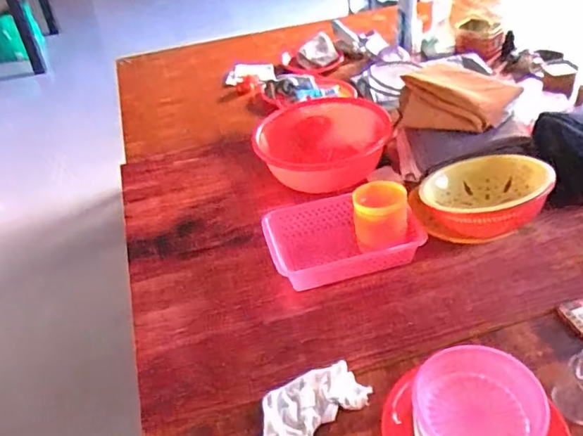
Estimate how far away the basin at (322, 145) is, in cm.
140.3
